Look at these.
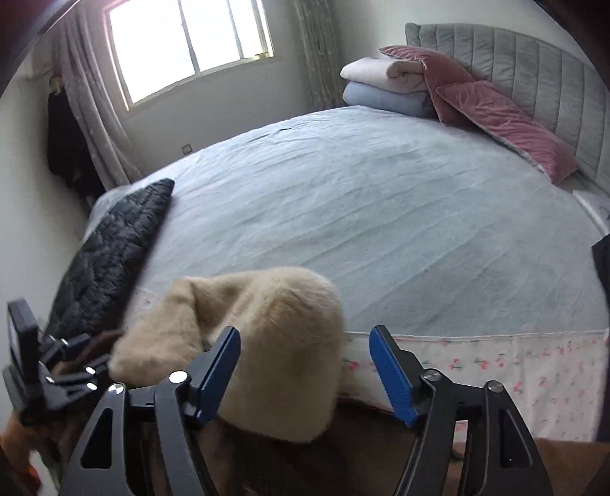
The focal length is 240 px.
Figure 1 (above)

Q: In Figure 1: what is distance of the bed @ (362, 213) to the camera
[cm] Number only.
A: 41.1
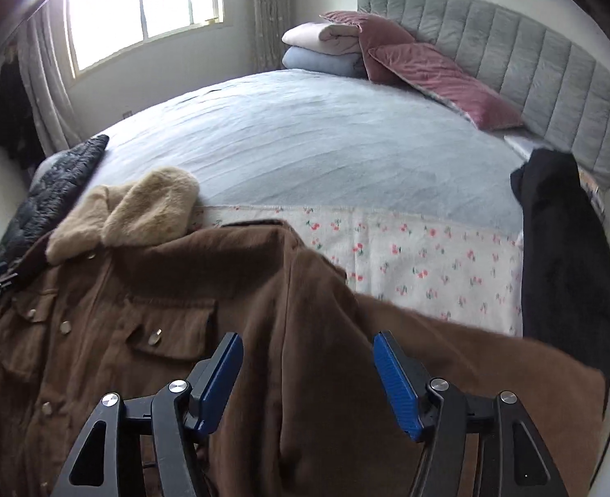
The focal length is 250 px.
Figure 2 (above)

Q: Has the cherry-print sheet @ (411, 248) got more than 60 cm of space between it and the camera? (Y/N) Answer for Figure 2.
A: N
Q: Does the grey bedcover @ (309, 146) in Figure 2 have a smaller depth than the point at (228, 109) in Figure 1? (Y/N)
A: Y
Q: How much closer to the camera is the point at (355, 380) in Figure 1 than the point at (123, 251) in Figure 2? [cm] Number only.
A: 6.1
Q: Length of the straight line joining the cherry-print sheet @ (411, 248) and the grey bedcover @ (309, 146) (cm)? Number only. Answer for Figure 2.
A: 32.8
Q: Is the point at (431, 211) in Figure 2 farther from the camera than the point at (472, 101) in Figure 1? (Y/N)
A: N
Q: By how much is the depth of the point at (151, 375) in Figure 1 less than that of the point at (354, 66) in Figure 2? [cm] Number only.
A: 80.9
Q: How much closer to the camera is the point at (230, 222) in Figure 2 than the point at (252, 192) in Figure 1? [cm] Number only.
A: 16.2
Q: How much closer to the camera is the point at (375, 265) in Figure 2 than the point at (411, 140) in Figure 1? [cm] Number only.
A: 32.2
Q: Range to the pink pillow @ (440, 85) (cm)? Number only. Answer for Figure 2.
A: 73.1
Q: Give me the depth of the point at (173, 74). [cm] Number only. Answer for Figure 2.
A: 150.8
